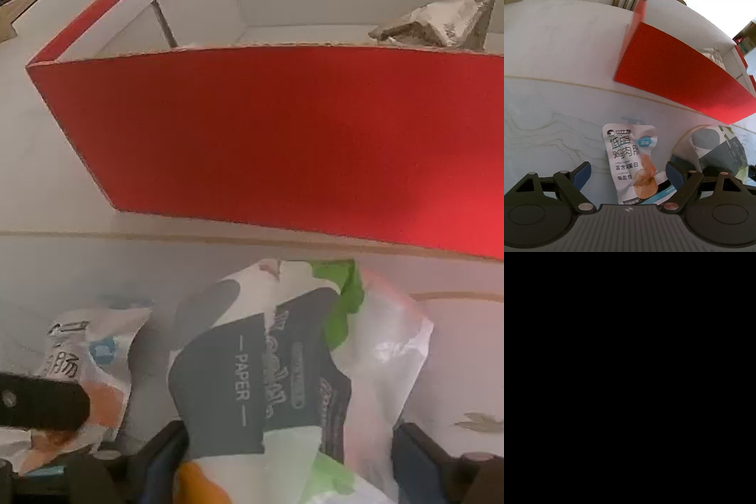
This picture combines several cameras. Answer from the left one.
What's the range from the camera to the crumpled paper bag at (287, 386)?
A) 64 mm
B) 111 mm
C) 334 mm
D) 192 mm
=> B
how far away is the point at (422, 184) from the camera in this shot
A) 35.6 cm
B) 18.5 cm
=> B
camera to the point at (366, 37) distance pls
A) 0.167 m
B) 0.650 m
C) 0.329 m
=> C
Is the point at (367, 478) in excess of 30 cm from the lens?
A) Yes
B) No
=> B
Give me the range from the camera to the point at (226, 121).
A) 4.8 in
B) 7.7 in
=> B
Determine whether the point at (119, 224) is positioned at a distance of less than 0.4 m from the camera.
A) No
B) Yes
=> B
